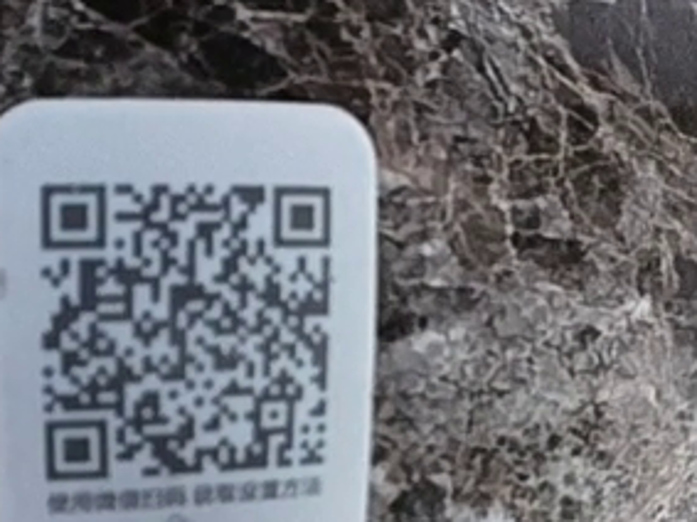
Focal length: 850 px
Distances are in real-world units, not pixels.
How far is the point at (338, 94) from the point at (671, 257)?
~0.06 metres
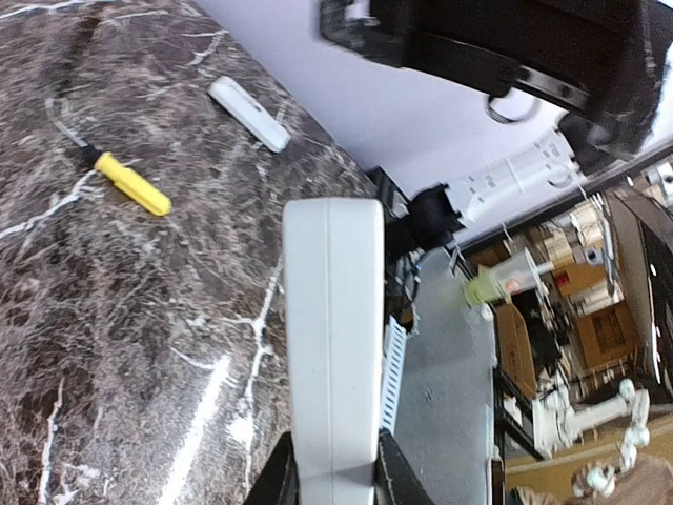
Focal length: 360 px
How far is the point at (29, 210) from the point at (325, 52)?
~0.55 metres
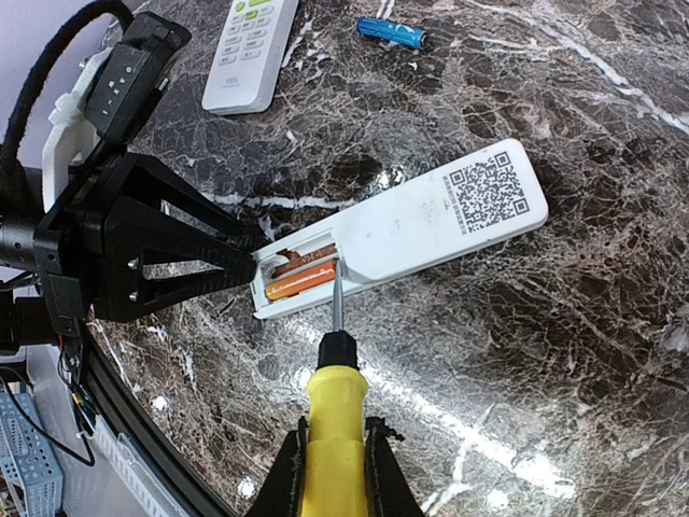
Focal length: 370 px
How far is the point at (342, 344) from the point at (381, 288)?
~0.06 metres
